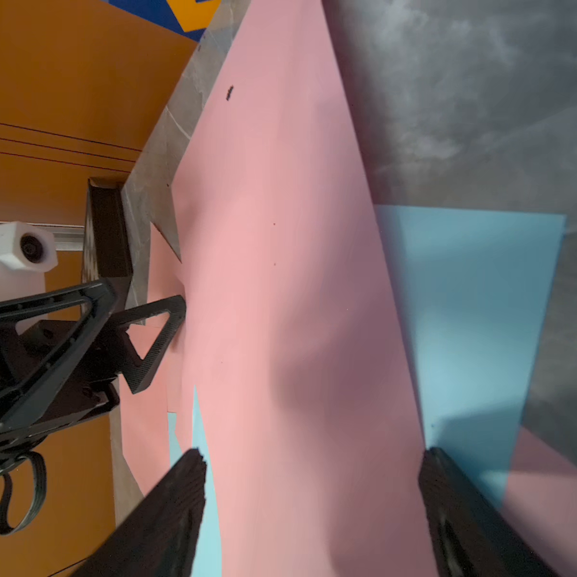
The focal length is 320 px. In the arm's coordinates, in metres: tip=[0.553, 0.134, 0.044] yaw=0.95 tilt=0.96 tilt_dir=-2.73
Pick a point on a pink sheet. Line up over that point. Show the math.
Pink sheet: pixel (296, 361)
Where the gripper would land: (380, 435)
Offset right in the picture ≈ -0.048 m
Offset up in the picture ≈ 0.015 m
Picture right, in the arm's axes = (cos(yaw), sin(yaw)) = (cos(0.95), sin(0.95)) = (0.582, 0.813)
Picture up, in the arm's axes = (-sin(yaw), cos(yaw)) = (-0.813, 0.582)
Move = offset right * picture right + offset up * picture up = -0.048 * (0.582, 0.813) + 0.015 * (-0.813, 0.582) = (-0.040, -0.030) m
New position = tip + move = (0.553, 0.134) + (-0.040, -0.030) = (0.513, 0.104) m
Length of the move = sqrt((-0.040)^2 + (-0.030)^2) = 0.050 m
Lined up before moving (within 0.02 m)? 0.050 >= 0.02, so no
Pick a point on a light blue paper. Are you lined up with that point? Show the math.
Light blue paper: pixel (469, 261)
Where the gripper would land: (380, 435)
Offset right in the picture ≈ 0.030 m
Offset up in the picture ≈ 0.056 m
Picture right, in the arm's axes = (cos(yaw), sin(yaw)) = (cos(0.95), sin(0.95)) = (0.582, 0.813)
Picture up, in the arm's axes = (-sin(yaw), cos(yaw)) = (-0.813, 0.582)
Move = offset right * picture right + offset up * picture up = 0.030 * (0.582, 0.813) + 0.056 * (-0.813, 0.582) = (-0.028, 0.057) m
New position = tip + move = (0.553, 0.134) + (-0.028, 0.057) = (0.525, 0.191) m
Length of the move = sqrt((-0.028)^2 + 0.057^2) = 0.064 m
Lined up (within 0.02 m)? 0.064 >= 0.02, so no
